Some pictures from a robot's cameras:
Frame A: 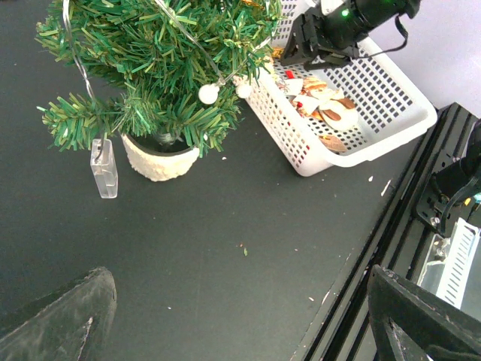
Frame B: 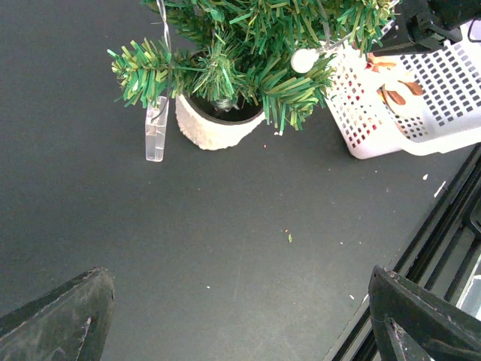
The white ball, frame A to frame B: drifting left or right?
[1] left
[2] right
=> 2
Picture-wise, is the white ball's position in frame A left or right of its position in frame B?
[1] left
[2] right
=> 1
